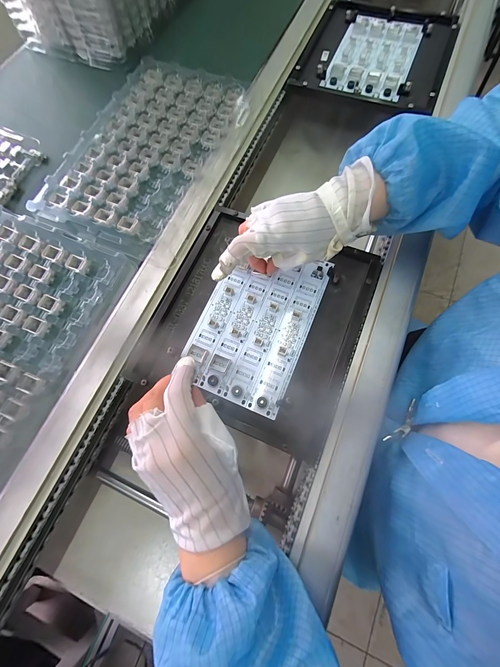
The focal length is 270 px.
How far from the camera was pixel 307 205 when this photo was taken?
0.26 meters

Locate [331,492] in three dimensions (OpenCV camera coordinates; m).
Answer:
(0.081, 0.156, 0.270)

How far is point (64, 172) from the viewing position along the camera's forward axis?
15.19 inches

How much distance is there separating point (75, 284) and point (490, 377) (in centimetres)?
43.9

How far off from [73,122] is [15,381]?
40.2 centimetres

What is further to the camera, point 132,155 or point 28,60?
point 28,60

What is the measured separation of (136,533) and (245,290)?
0.36 m

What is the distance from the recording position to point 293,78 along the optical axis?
17.86 inches

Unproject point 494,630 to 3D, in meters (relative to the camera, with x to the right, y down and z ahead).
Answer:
(0.146, 0.177, 0.164)

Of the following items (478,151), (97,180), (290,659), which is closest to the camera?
(290,659)

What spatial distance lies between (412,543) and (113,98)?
673mm

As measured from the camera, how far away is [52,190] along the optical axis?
1.226 ft

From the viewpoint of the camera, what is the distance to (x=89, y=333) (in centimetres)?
33.2

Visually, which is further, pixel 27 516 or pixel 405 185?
pixel 27 516

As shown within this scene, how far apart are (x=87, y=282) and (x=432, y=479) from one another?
41.4 cm

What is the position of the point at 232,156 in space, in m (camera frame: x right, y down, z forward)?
(-0.025, -0.262, 0.404)

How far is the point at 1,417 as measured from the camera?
0.978ft

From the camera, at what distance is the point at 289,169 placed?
563 mm

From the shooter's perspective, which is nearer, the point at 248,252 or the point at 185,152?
the point at 248,252

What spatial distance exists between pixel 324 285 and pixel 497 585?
285 mm

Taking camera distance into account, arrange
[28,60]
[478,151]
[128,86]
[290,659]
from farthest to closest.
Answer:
[28,60]
[128,86]
[478,151]
[290,659]

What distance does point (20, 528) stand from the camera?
0.902 ft

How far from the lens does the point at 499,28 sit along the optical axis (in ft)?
4.69
